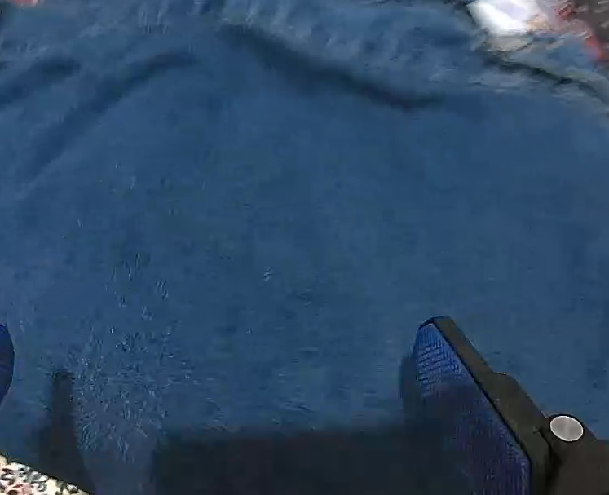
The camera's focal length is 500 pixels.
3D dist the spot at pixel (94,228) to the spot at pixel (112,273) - 0.8 in
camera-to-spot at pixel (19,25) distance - 9.1 in
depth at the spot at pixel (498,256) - 7.0 in
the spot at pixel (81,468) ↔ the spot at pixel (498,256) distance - 6.5 in
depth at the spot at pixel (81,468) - 5.8 in
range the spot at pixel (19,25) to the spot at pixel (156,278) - 7.3 in
